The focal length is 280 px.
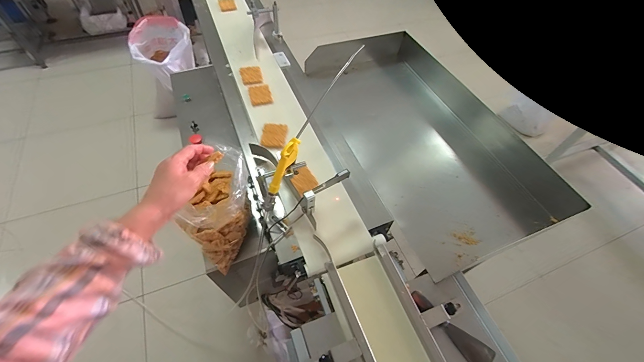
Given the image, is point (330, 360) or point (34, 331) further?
point (330, 360)

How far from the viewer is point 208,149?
1.553ft

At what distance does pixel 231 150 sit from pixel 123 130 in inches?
65.10

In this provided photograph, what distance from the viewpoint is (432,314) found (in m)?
0.558

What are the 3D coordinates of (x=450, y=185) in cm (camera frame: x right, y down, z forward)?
(35.5, 1.1, 78.3)

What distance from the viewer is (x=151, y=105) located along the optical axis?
1920 mm

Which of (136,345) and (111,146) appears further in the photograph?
(111,146)

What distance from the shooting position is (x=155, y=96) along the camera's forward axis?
6.229 feet

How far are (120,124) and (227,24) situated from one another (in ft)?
3.943

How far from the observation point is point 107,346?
1.174 meters

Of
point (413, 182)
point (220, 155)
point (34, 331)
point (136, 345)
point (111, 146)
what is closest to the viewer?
point (34, 331)

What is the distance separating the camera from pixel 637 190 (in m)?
1.762

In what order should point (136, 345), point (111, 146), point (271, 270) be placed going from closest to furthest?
1. point (271, 270)
2. point (136, 345)
3. point (111, 146)

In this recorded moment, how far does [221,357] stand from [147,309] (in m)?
0.399

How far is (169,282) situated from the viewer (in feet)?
4.316

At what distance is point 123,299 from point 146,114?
4.005 ft

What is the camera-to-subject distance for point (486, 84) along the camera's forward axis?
7.680 ft

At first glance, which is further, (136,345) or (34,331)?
(136,345)

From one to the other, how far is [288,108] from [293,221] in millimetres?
401

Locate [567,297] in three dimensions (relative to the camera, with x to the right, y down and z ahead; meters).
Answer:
(1.276, 0.607, 1.476)

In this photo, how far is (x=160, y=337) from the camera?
1.222 m

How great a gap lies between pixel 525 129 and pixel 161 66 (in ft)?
8.084

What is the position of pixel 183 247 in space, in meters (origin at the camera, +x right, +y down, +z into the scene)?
(-0.669, 0.319, 1.368)
